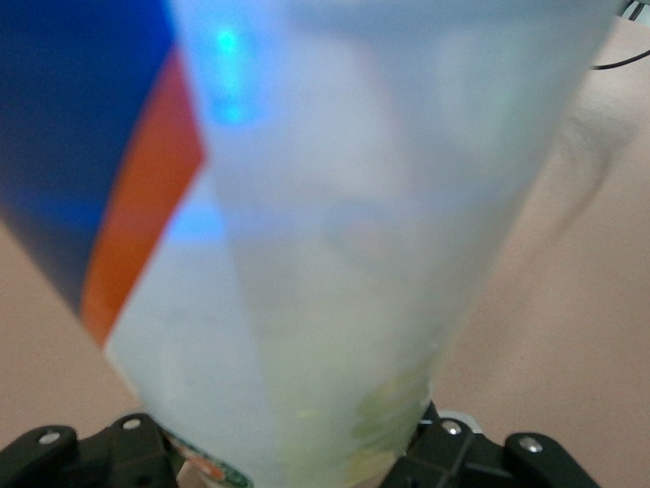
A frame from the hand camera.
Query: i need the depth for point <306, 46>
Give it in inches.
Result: 3.3
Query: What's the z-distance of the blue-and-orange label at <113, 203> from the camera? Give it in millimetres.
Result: 85
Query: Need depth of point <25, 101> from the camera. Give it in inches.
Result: 4.2
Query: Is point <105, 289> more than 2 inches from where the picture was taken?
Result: yes
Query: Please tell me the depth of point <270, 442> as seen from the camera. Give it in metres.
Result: 0.084
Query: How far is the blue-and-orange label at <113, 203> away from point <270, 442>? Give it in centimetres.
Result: 6.2
